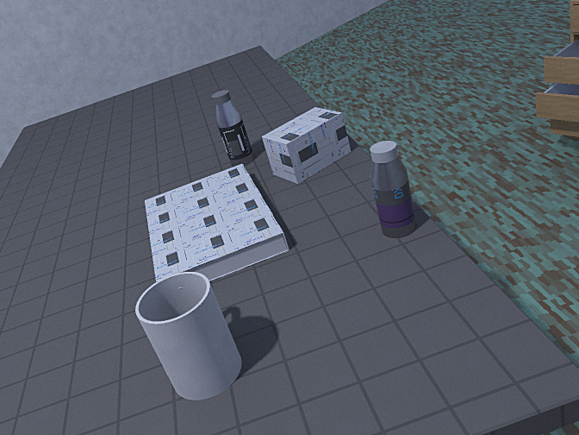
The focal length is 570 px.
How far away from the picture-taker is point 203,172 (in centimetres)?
101.9

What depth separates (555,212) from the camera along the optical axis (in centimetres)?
183.9

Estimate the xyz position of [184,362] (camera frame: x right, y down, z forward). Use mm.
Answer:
(-98, 135, 527)

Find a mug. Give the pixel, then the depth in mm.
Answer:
(190, 336), 515 mm

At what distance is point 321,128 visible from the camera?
0.879 m

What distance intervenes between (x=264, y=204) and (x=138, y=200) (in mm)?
303

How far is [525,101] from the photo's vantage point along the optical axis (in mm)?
2560

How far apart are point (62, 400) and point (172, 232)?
0.273 m

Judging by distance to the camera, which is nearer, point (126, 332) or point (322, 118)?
point (126, 332)

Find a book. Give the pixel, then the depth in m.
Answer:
(212, 227), 0.778 m

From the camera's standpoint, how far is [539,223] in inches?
71.31

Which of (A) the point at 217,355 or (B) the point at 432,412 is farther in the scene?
(A) the point at 217,355

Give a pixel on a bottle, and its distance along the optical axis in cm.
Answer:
[391, 191], 66.2 cm

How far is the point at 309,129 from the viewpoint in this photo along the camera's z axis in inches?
34.32

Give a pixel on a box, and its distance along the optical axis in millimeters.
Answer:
(307,144), 871 millimeters

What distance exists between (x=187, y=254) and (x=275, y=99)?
60.7 centimetres

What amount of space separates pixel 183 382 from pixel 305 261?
226mm

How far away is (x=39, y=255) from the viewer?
2.993 ft

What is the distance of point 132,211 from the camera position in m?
0.961

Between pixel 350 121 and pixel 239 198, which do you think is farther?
pixel 350 121

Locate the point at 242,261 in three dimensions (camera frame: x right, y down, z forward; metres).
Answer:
(-0.060, 0.055, 0.723)
